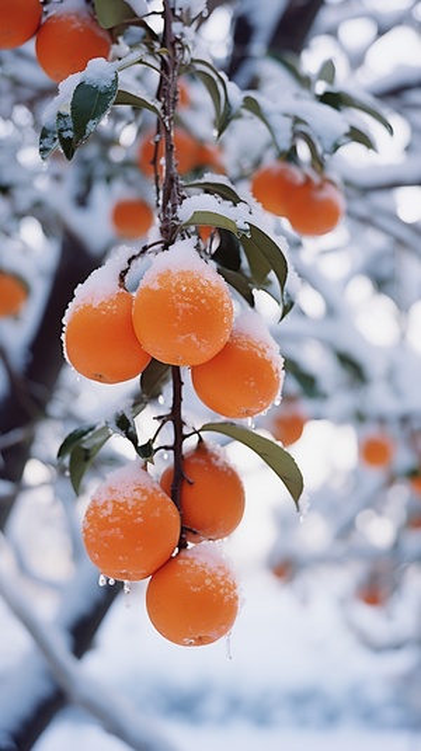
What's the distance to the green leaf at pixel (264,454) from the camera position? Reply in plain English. 86 cm.
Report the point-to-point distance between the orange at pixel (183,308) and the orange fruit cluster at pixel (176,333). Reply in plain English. Roughly 2 cm in a straight line.
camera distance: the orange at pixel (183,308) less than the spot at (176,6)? Yes
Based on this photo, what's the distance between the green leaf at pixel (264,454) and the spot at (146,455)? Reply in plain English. They're about 10 cm apart.
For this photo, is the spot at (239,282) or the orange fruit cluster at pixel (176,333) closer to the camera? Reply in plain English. The orange fruit cluster at pixel (176,333) sits closer.
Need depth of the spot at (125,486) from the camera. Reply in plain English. I'd say 80 cm.
